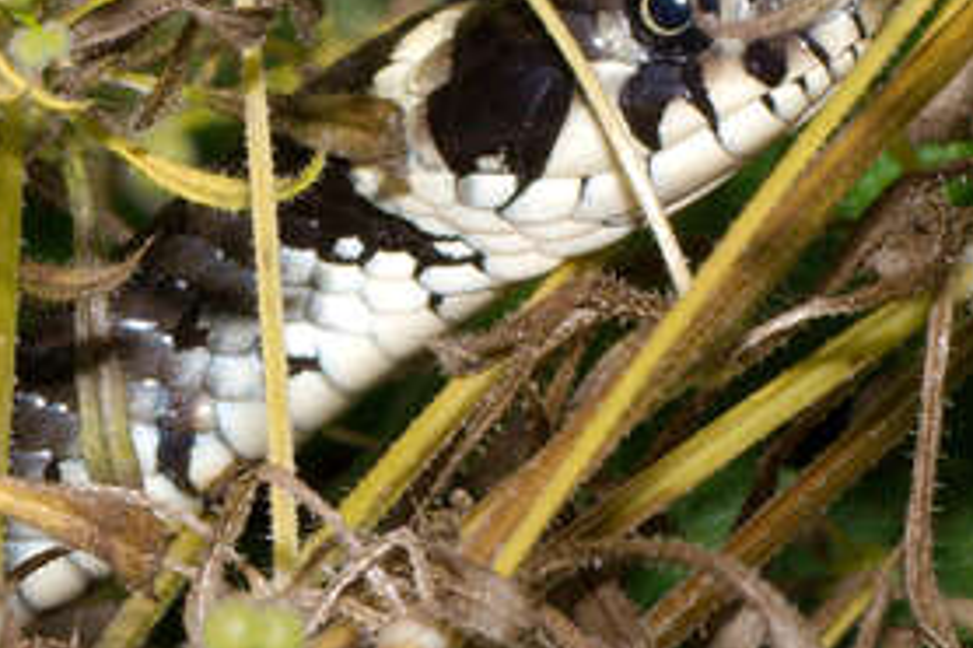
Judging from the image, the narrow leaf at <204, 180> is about 1.0 centimetres long.
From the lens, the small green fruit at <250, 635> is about 14.8 centimetres away.
